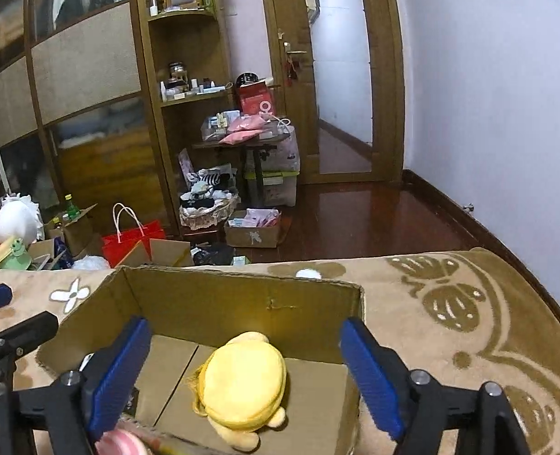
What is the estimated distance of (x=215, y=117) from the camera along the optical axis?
1240 mm

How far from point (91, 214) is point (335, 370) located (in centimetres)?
142.5

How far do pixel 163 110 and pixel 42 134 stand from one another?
0.748 metres

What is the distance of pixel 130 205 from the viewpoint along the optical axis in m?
1.380

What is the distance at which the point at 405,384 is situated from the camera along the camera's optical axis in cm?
7.1

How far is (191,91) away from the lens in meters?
1.249

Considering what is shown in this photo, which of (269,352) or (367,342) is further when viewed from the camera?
(269,352)

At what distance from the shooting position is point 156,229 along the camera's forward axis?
37.35 inches

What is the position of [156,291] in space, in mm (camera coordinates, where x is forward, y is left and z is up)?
(269, 127, -66)

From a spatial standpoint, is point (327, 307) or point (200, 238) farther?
point (200, 238)

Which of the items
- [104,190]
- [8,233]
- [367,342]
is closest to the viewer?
[367,342]

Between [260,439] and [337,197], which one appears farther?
[337,197]

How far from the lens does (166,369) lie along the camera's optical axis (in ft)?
0.873

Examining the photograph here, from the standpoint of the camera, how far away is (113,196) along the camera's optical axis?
1358mm

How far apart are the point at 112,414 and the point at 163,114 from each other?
1335mm

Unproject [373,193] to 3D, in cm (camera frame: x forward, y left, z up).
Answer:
(189.5, -65.6, 24.2)

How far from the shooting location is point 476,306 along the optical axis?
310mm

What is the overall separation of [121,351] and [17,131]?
184.5 centimetres

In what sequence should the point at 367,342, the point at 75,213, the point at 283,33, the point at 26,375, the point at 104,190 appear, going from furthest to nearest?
the point at 283,33
the point at 104,190
the point at 75,213
the point at 26,375
the point at 367,342

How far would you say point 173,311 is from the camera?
28.0 cm

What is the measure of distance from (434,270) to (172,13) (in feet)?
4.415

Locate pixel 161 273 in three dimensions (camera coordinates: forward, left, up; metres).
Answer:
(0.255, 0.114, -0.044)

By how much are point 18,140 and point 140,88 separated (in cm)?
91.9
